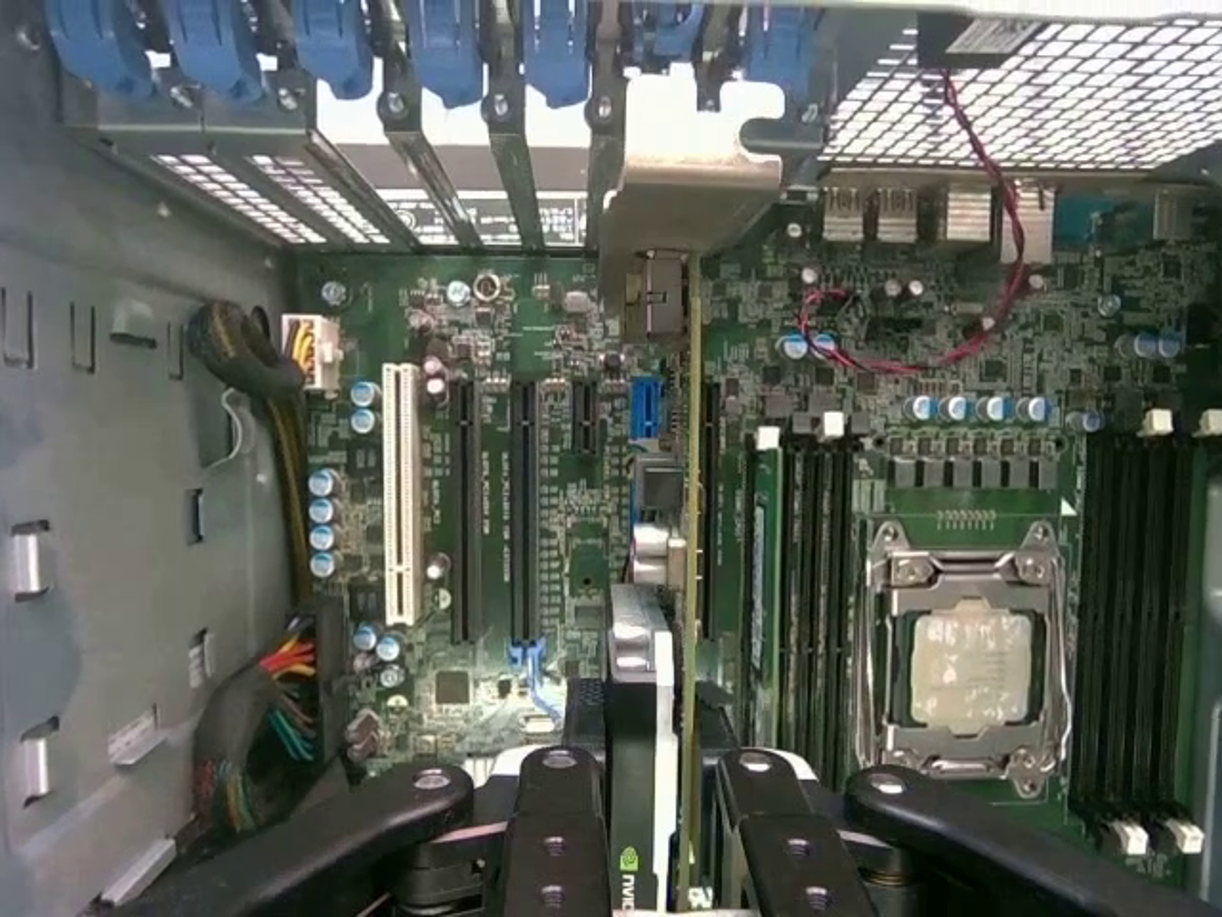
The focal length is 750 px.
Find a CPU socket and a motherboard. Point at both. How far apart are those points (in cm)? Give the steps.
CPU socket: at (961, 686), depth ≈ 26.4 cm
Motherboard: at (923, 530), depth ≈ 26.6 cm
Gap in the image plane ≈ 5.7 cm
Depth gap = 26.6 − 26.4 = 0.2 cm
Straight-line distance = √(gap in the image plane² + depth gap²) = √(5.7² + 0.2²) = 5.7 cm
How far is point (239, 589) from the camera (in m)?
0.222
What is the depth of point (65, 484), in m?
0.148
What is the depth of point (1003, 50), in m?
0.126
